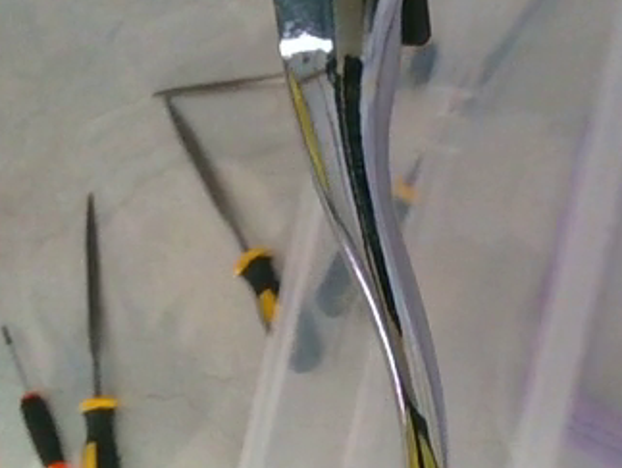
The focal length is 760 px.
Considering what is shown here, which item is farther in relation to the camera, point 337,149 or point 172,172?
point 172,172

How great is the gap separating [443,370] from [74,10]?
0.327m

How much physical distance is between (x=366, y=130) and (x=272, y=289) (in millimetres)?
259

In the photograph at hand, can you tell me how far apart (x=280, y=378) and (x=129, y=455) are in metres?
0.101

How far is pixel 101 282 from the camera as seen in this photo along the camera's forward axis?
418 millimetres

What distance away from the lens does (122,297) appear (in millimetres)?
405

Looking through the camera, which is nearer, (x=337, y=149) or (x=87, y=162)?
(x=337, y=149)

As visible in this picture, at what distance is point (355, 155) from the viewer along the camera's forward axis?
0.076 metres

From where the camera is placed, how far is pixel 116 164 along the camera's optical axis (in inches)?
16.89

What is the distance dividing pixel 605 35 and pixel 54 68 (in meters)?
0.332

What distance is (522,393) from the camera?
26.3 centimetres

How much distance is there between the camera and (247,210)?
1.191ft

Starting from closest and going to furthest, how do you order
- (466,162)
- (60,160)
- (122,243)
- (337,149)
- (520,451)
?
(337,149), (520,451), (466,162), (122,243), (60,160)

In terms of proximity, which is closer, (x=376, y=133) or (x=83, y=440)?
(x=376, y=133)

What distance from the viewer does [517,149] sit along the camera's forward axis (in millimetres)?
285

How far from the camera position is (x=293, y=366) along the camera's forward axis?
0.329 meters

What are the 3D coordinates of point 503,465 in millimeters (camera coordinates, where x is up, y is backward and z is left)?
(-83, -261, -69)

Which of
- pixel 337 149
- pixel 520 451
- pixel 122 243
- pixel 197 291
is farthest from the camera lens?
pixel 122 243

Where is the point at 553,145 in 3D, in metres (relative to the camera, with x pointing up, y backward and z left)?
(0.033, -0.276, -0.090)

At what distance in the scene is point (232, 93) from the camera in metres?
0.385

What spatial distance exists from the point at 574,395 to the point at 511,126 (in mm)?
105

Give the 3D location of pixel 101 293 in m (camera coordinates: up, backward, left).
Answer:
(-0.033, -0.417, 0.110)

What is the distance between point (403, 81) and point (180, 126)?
132 millimetres
